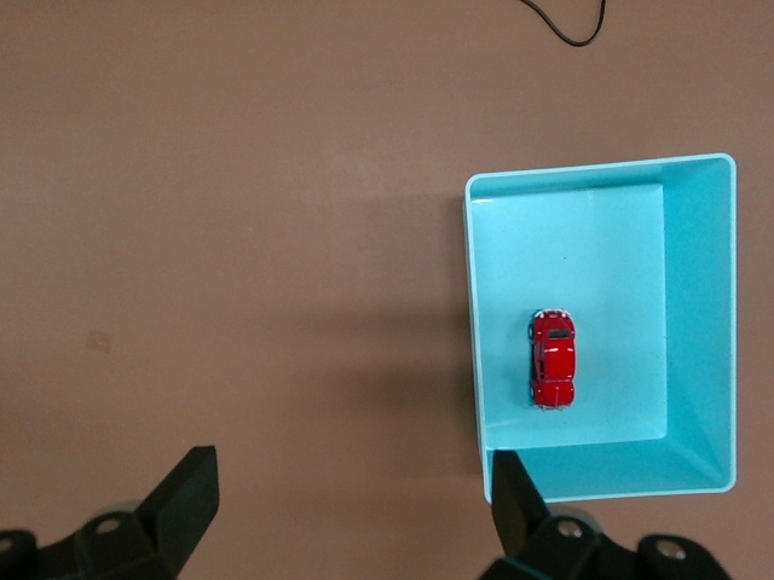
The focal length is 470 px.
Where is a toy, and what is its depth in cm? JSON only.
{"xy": [552, 329], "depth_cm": 50.4}
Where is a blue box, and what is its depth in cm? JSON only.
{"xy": [619, 244], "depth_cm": 52.4}
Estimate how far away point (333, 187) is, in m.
0.527
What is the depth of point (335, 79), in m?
0.515
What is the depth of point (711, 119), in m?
0.507
